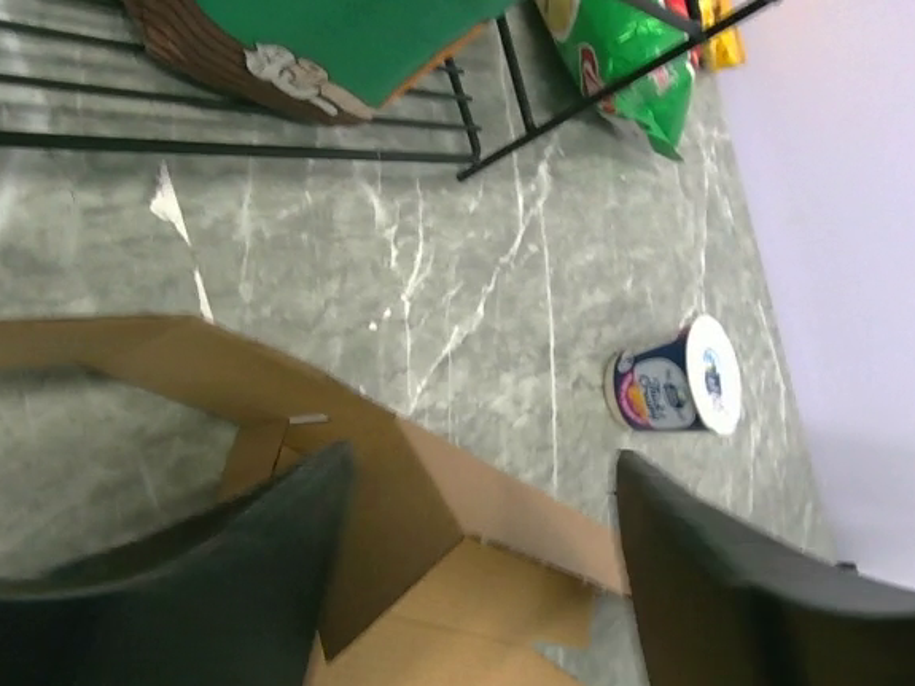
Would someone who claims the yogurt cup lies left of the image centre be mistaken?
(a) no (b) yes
b
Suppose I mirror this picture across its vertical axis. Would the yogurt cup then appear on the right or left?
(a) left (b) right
a
